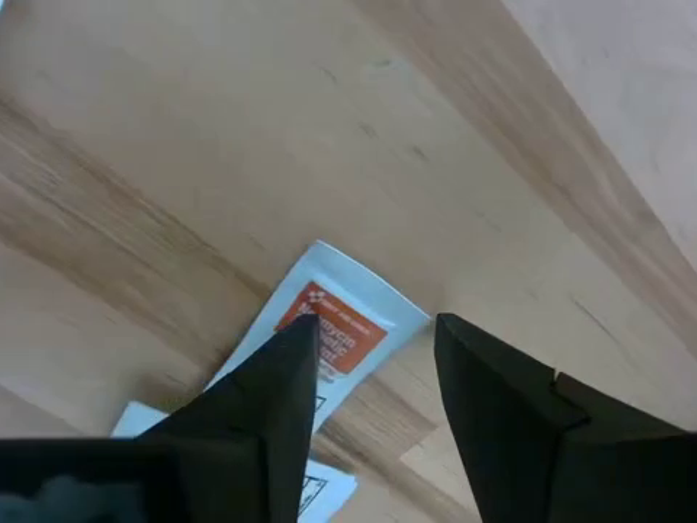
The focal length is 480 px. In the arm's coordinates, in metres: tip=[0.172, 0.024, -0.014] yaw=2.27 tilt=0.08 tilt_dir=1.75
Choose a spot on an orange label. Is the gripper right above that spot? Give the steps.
Orange label: pixel (341, 323)
Spot straight below the gripper: (386, 336)
Gap right in the image ~ -0.010 m
Gap up in the image ~ 0.004 m
Image right, in the arm's axes = (cos(yaw), sin(yaw)) = (cos(2.27), sin(2.27)) = (-0.644, 0.765)
Image up, in the arm's axes = (-sin(yaw), cos(yaw)) = (-0.765, -0.644)
Move = gap right * image right + gap up * image up = -0.010 * (-0.644, 0.765) + 0.004 * (-0.765, -0.644) = (0.003, -0.010) m
Goal = tip + move = (0.172, 0.024) + (0.003, -0.010) = (0.175, 0.014) m
Distance to move = sqrt(0.003**2 + (-0.010)**2) = 0.010 m
Lined up (within 0.02 m)? 0.010 < 0.02, so yes
